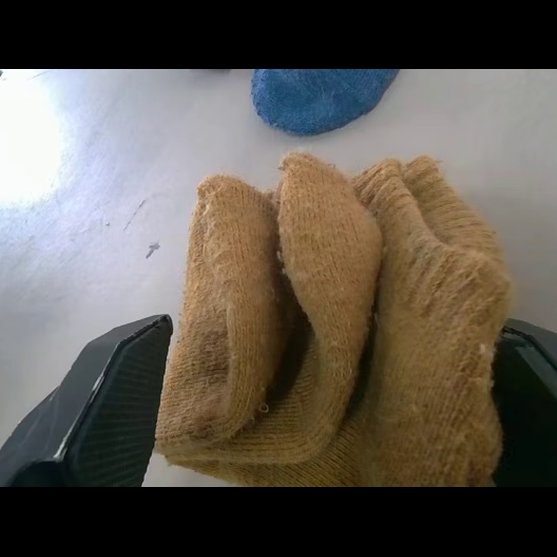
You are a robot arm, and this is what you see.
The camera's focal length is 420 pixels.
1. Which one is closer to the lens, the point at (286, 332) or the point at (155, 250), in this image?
The point at (286, 332)
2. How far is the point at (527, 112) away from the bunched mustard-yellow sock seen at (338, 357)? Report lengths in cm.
11.0 centimetres
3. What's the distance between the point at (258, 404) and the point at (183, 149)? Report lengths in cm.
18.0 centimetres
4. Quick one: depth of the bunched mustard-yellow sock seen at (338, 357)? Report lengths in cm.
7.7 centimetres
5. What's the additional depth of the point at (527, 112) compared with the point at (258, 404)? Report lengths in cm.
4.2 centimetres
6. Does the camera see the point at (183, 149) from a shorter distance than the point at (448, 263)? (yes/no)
No
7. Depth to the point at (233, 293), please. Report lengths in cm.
9.0 centimetres
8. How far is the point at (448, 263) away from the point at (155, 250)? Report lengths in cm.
15.4 centimetres
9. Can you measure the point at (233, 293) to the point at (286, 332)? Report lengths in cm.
1.6 centimetres
